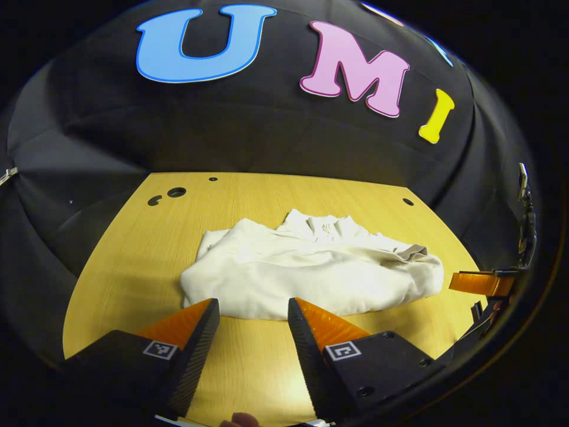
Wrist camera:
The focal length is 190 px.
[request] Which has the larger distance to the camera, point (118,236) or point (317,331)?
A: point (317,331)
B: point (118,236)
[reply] B
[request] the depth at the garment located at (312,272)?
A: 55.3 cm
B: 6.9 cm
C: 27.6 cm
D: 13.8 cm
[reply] C
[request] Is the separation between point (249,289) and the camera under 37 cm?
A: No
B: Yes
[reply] B
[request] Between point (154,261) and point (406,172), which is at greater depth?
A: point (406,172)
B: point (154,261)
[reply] A
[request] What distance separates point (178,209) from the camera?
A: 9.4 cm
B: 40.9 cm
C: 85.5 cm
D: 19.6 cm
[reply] B
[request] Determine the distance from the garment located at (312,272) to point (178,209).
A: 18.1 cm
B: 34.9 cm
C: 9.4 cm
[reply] B
